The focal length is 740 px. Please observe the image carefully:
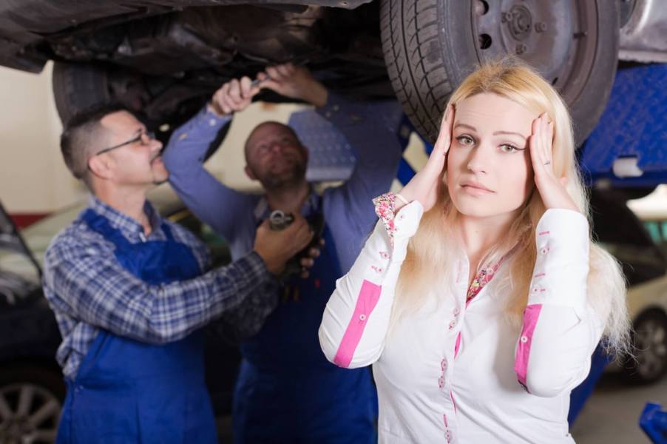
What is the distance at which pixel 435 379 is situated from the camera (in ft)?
3.97

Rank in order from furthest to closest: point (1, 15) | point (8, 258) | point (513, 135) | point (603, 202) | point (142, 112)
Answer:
point (603, 202)
point (8, 258)
point (142, 112)
point (1, 15)
point (513, 135)

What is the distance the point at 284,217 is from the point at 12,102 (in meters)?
5.16

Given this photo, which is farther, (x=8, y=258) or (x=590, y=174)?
(x=8, y=258)

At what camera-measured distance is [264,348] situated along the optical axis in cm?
238

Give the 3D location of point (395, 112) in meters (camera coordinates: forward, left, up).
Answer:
(2.60, -0.22, 0.39)

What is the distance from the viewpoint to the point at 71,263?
194 cm

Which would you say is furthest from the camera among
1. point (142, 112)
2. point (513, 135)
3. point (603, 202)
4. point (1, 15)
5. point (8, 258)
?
point (603, 202)

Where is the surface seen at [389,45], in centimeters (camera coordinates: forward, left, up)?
(166, -12, 39)

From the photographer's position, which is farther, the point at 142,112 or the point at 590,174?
the point at 142,112

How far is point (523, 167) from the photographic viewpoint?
1.21 m

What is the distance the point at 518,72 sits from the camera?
1244 millimetres

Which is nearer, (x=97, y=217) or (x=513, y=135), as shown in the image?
(x=513, y=135)

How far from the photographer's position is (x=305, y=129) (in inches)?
128

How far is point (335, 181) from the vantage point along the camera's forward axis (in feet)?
11.0

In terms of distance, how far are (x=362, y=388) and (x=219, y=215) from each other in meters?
0.74

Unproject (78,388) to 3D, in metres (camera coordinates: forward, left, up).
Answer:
(2.03, 0.70, -0.45)

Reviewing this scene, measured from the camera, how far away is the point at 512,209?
1.24m

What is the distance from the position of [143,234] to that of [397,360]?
3.62ft

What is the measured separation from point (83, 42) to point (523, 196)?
144 cm

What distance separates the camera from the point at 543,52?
1796 mm

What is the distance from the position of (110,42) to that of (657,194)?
691 cm

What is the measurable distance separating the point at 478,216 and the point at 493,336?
20 cm
